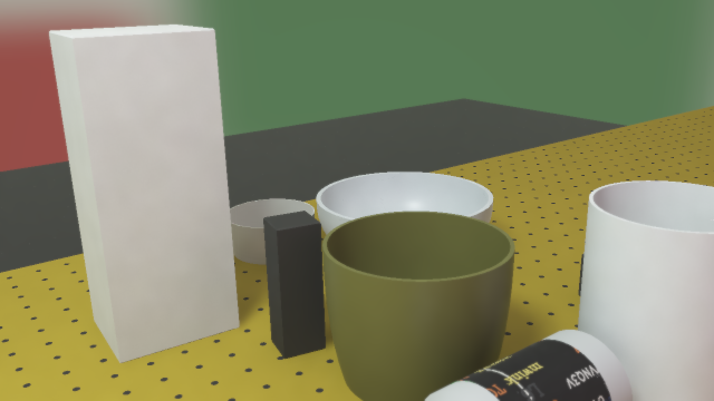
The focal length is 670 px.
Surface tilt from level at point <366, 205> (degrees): 62
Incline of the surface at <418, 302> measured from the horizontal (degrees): 89
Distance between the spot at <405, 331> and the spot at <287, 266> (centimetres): 8.9
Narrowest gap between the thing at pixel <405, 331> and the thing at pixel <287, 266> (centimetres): 0.8
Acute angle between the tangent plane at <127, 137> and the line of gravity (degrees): 0
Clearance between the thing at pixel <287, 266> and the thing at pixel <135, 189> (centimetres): 2.9
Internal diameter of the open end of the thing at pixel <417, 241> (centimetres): 9.6
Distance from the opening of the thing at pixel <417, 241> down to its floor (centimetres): 7.6
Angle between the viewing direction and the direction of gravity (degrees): 72
